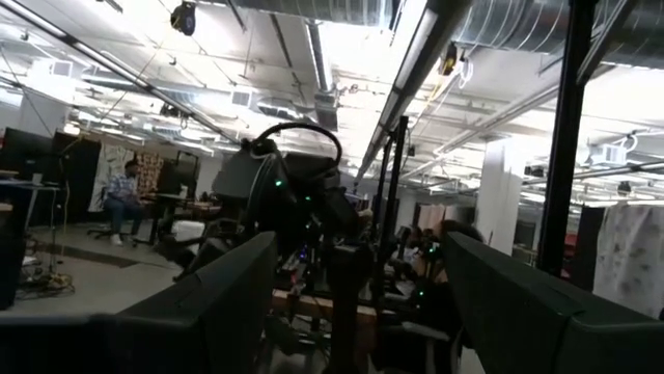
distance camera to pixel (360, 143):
5.47 meters.
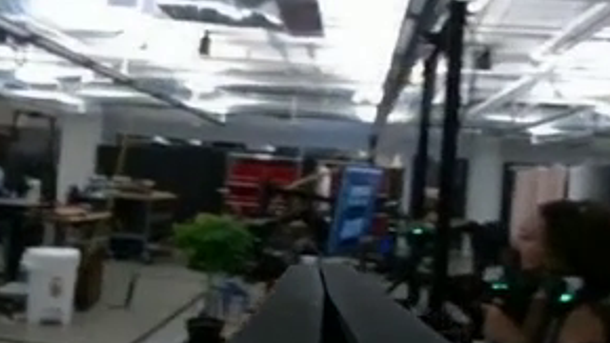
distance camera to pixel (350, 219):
3.08 meters.
